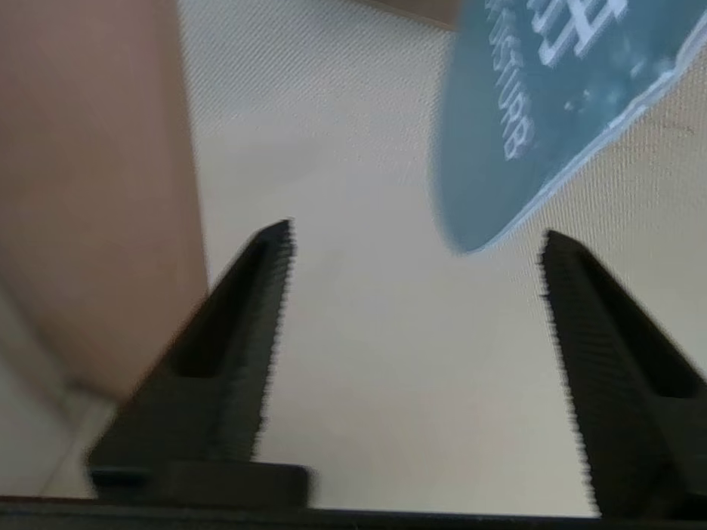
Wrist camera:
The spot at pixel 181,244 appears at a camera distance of 43.8 centimeters.
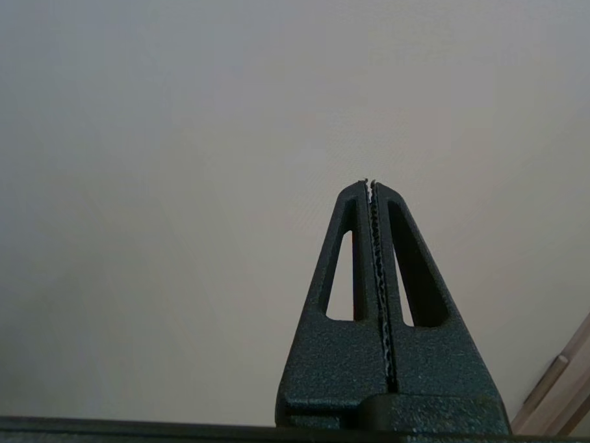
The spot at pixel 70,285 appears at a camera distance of 57.2 centimeters.
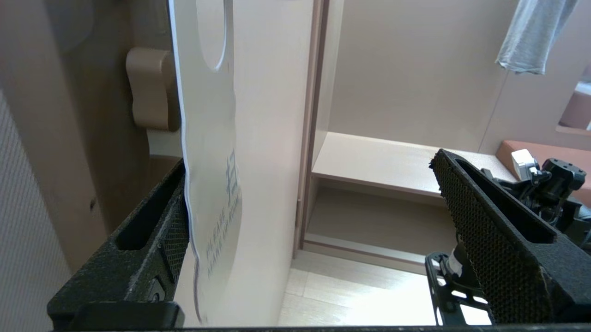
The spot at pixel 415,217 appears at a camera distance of 151.6 centimeters.
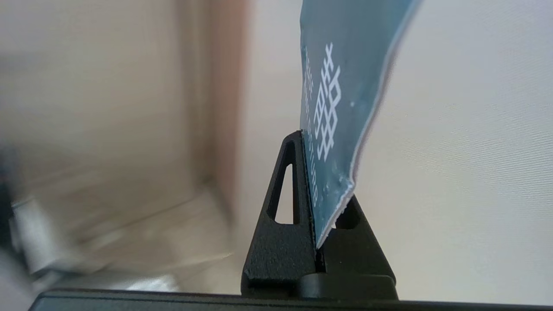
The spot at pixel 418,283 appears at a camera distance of 27.4 centimeters.
